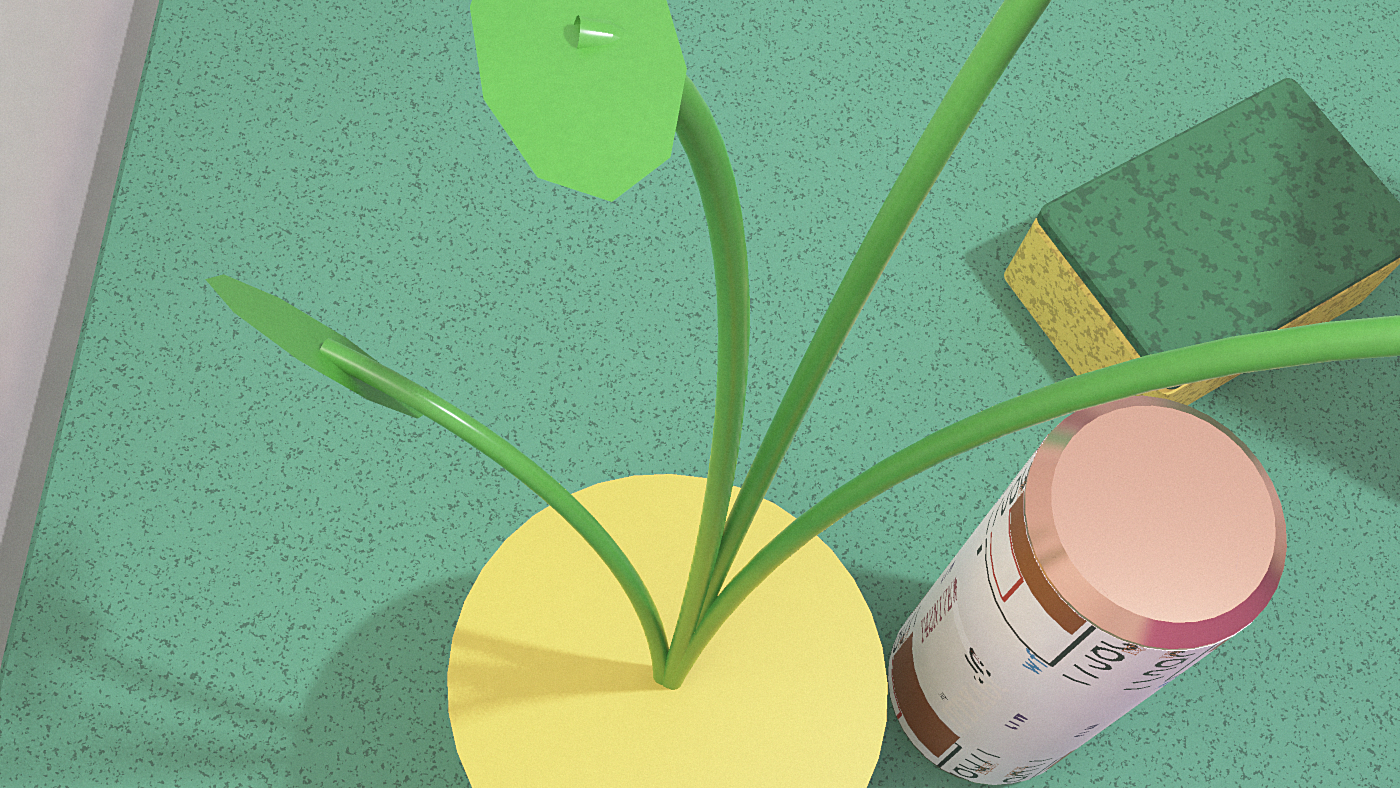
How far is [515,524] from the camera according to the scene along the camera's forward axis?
1.510 feet

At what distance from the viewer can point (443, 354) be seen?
47.8 centimetres

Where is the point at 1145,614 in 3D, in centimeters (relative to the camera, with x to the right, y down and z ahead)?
(8.4, 4.2, 32.6)

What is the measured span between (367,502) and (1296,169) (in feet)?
0.903

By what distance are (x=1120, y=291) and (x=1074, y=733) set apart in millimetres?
131

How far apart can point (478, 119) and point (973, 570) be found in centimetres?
22.2

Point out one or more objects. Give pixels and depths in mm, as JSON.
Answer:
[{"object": "sponge", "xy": [1210, 239], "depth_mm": 475}]

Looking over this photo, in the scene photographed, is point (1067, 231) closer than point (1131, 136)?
Yes

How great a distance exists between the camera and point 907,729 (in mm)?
441

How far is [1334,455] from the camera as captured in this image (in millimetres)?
498

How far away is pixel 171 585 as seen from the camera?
0.443m

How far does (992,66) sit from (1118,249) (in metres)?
0.305

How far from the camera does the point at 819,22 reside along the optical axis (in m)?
0.540

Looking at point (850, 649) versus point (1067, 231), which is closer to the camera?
point (850, 649)

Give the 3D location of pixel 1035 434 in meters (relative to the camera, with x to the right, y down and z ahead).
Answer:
(0.095, 0.012, 0.489)

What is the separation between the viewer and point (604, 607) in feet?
1.203

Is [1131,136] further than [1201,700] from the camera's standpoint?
Yes

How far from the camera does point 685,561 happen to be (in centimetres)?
37.3
